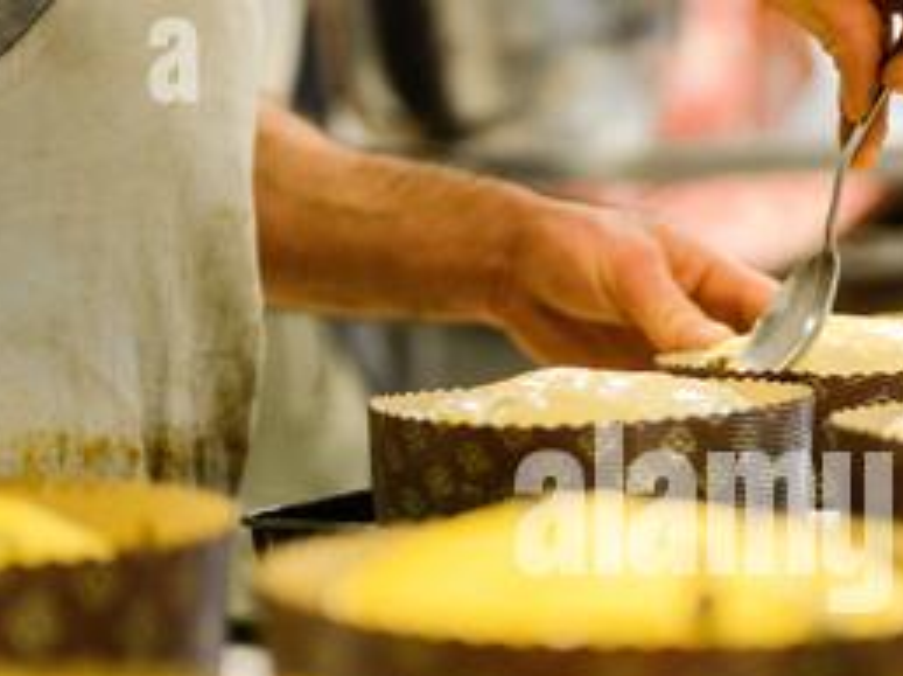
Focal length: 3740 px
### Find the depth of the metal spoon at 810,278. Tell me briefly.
The metal spoon at 810,278 appears at a camera distance of 70.7 inches.

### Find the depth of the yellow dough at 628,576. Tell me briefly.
The yellow dough at 628,576 appears at a camera distance of 41.0 inches.

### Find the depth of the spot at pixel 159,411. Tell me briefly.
The spot at pixel 159,411 appears at a camera distance of 71.4 inches.

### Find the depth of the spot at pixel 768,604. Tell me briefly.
The spot at pixel 768,604 appears at a camera distance of 40.1 inches.

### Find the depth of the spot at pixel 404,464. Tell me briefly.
The spot at pixel 404,464 appears at a camera distance of 56.2 inches.

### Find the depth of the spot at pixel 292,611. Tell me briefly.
The spot at pixel 292,611 appears at a camera distance of 40.0 inches.

